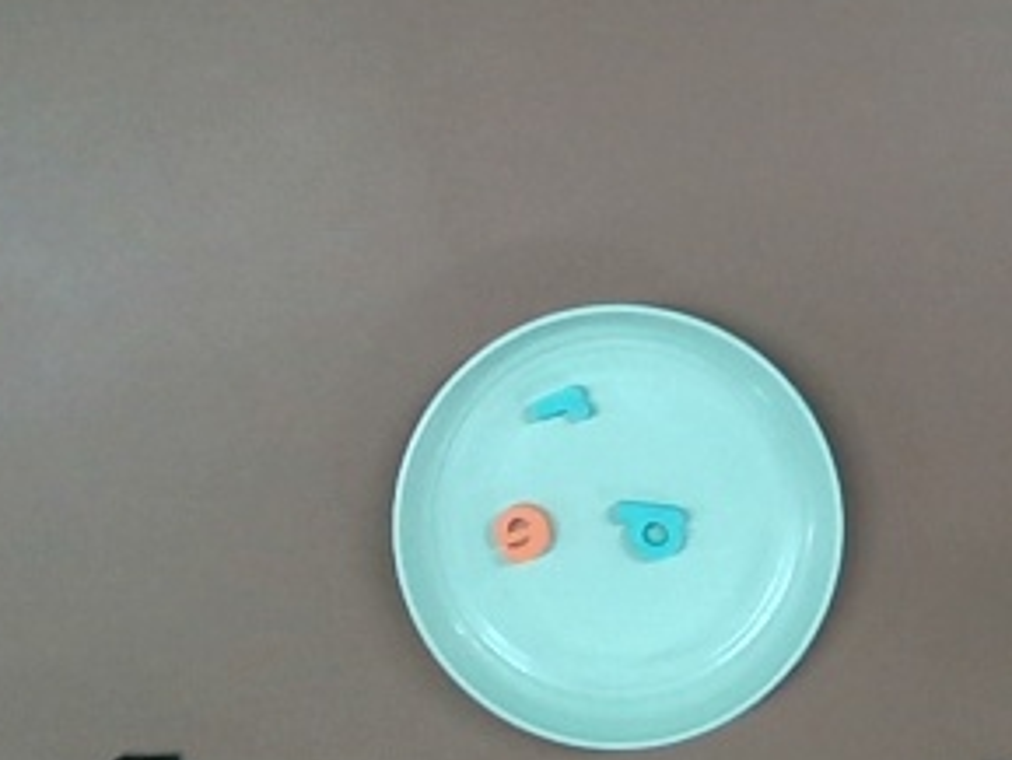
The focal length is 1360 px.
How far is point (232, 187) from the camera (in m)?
0.617
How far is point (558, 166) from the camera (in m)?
0.620
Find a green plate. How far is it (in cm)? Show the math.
Location: (646, 667)
Opposite edges: (393, 528), (842, 528)
Span in the image = 842 - 393 = 449 px
Physical span: about 20.0 cm
Distance = focal length * physical span / span in the image = 1360 * 20.0 / 449 = 60.6 cm
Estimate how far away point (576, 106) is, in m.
0.619
